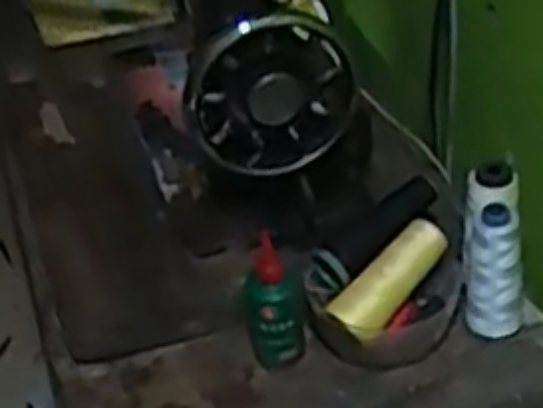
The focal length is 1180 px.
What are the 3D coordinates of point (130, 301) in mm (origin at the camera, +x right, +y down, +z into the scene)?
(-130, 91, 1101)

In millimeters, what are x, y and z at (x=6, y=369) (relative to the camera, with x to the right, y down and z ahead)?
(-488, 308, 2224)

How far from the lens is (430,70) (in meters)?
1.171

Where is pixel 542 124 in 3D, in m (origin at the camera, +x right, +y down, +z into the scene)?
(0.265, -0.079, 1.144)

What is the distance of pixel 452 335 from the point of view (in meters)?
0.945

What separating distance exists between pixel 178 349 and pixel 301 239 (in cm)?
16.7

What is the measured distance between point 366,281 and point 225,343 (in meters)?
0.125

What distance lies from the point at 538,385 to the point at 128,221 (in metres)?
0.434

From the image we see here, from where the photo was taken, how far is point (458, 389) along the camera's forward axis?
92.4 cm

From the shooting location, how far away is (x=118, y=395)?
0.945 metres

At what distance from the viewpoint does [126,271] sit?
1.123m

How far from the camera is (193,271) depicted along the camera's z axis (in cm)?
106.7

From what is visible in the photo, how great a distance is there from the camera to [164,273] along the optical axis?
109.5 cm

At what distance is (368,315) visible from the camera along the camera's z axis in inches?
36.36

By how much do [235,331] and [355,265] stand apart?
0.362 feet

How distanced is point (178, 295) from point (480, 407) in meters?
0.298

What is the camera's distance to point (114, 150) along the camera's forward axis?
51.13 inches
